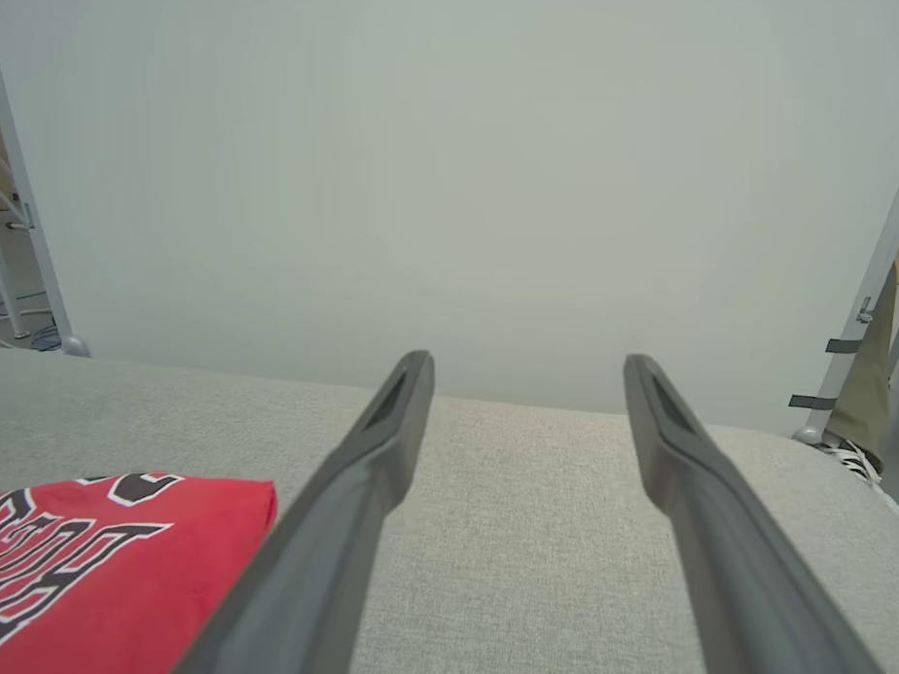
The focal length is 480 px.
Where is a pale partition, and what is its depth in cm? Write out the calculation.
Pixel: (474, 169)
Edges: (37, 202), (891, 202)
Size in pixels = 891 - 37 = 854 px
Real size ~ 117.8 cm
Depth = focal length * real size / size in pixels = 480 * 117.8 / 854 = 66.2 cm
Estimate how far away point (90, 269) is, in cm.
72.0
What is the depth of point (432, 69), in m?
0.560
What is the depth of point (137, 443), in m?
0.362
